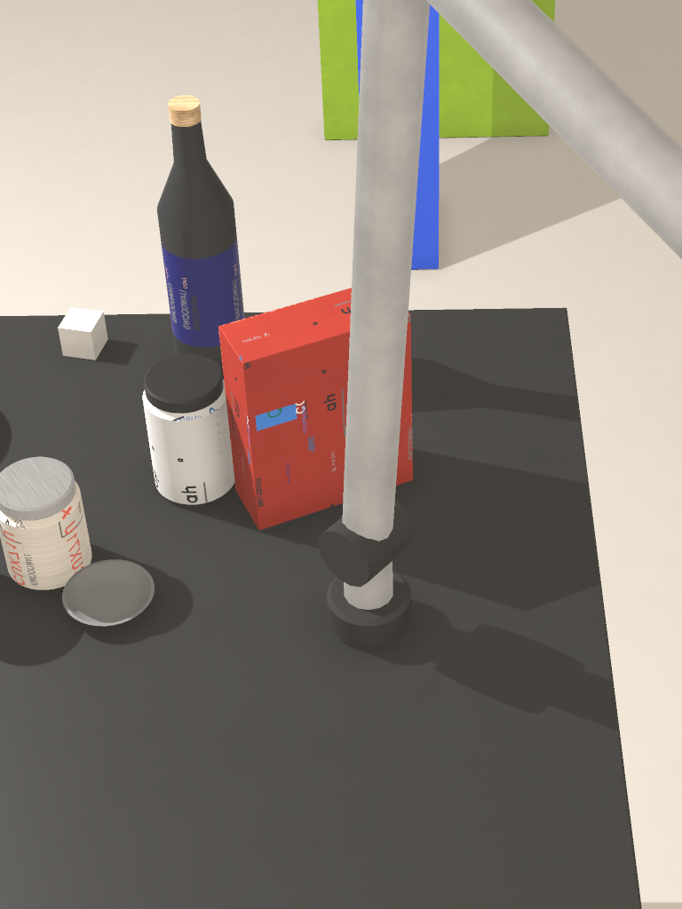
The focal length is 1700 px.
<question>The box at (296, 407) closer than the point at (400, 82)?</question>
<answer>No.</answer>
<question>If I'm looking through this camera, how far away is the bowl at (108, 593)? (Unit: meters)</question>
<answer>Around 1.53 m.</answer>
<question>Let me check the distance from the point at (424, 106) to the point at (31, 518). (Unit: meters)</question>
<answer>Around 1.87 m.</answer>
<question>Check whether the point at (424, 106) lies at a greater depth than the jar at (188, 429).</question>
<answer>Yes.</answer>
<question>What is the depth value of the point at (657, 893)? (Unit: meters)</question>
<answer>Around 2.30 m.</answer>
<question>distance camera the cube at (83, 333)
(Unit: meters)</question>
<answer>Around 1.78 m.</answer>
